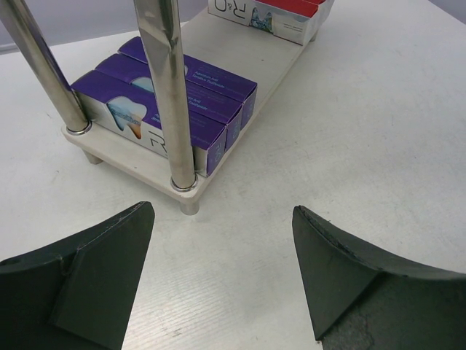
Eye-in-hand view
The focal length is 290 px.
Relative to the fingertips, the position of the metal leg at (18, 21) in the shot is higher.
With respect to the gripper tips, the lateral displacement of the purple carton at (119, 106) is 12.1 cm left.
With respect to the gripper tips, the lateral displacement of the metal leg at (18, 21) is 17.7 cm left.
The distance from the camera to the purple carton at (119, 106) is 31.2 cm.
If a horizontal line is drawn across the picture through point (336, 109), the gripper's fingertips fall below it.
